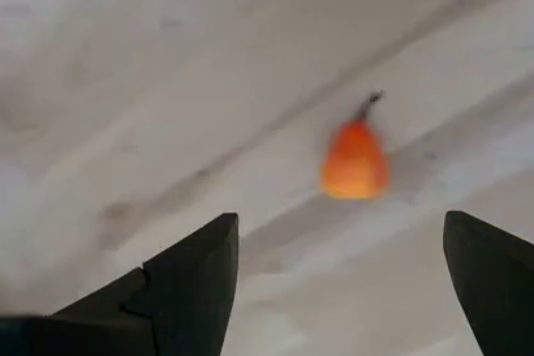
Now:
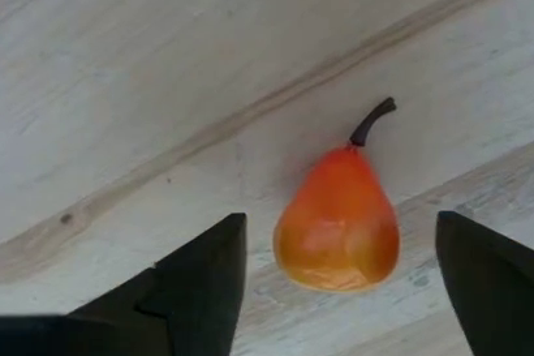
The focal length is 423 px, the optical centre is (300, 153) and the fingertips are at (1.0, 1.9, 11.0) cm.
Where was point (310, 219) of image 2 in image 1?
[338, 162]
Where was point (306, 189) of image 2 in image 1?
[335, 146]
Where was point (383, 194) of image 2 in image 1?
[379, 146]
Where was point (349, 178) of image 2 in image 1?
[358, 135]
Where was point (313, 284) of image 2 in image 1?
[341, 196]
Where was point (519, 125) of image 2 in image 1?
[457, 99]
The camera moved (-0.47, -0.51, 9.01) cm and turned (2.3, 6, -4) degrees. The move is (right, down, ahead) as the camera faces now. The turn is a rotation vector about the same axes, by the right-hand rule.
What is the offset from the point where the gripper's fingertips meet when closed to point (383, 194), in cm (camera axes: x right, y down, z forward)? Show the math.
Match in image 1: (379, 146)
Lens distortion: small
Corrected for the turn = (379, 146) rotated by (-2.3, -6, 4) degrees = (334, 167)
Shift in x = 334 - 383 = -49 px
Pixels from centre = 334 - 300 = 34 px
Depth = (focal length × move right - pixels from centre × move ahead) / shift = (423 × (-0.47) - 34 × 9.01) / (-49) = (-198.81 - 306.34) / (-49) = -505.15 / (-49) = 10.3 cm
Right of the camera = (x - centre x) × depth / focal length = (383 - 300) × 10.3 / 423 = 2.0 cm
Down from the camera = (y - centre y) × depth / focal length = (194 - 153) × 10.3 / 423 = 1.0 cm
From the fingertips = (right, down, depth) - fingertips = (2.0, 1.0, 10.3) - (1.0, 1.9, 11.0) = (1.0, -0.9, -0.7) cm
Would closing now pinch that exact spot? maybe
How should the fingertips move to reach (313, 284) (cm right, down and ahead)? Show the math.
Match in image 1: (341, 196)
Lens distortion: small
Corrected for the turn = (341, 196) rotated by (-2.3, -6, 4) degrees = (293, 214)
Shift in y = 214 - 284 = -70 px
Pixels from centre = 214 - 153 = 61 px
Depth = (focal length × move down - pixels from centre × move ahead) / shift = (423 × (-0.51) - 61 × 9.01) / (-70) = (-215.73 - 549.61) / (-70) = -765.34 / (-70) = 10.9 cm
Right of the camera = (x - centre x) × depth / focal length = (313 - 300) × 10.9 / 423 = 0.3 cm
Down from the camera = (y - centre y) × depth / focal length = (284 - 153) × 10.9 / 423 = 3.4 cm
From the fingertips = (right, down, depth) - fingertips = (0.3, 3.4, 10.9) - (1.0, 1.9, 11.0) = (-0.7, 1.5, -0.1) cm
Would closing now pinch that exact spot? maybe
